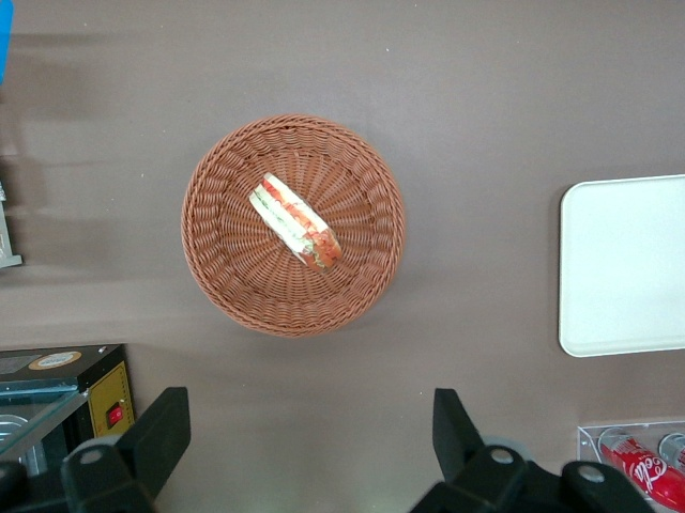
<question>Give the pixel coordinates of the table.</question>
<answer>[482, 87]</answer>
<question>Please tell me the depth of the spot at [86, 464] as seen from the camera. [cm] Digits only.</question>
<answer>10.1</answer>
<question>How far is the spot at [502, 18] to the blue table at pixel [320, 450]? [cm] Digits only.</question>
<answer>Can't see any blue table</answer>
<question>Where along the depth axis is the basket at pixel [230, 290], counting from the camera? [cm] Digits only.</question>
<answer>58.4</answer>
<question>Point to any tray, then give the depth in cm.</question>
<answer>[626, 268], 61.7 cm</answer>
